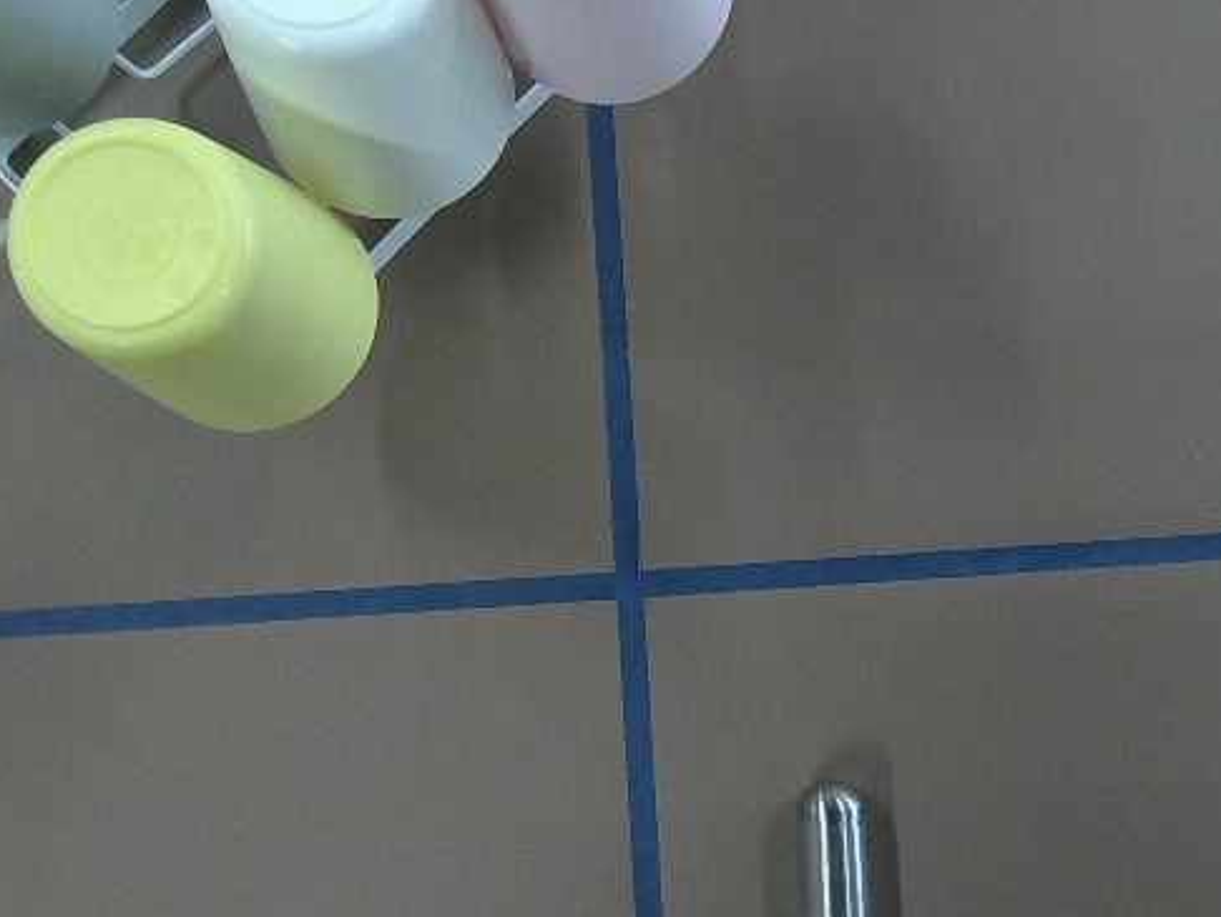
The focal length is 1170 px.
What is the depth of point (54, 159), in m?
0.265
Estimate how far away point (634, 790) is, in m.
0.416
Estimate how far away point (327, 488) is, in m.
0.421
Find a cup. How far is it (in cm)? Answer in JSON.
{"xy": [169, 260], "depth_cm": 26.7}
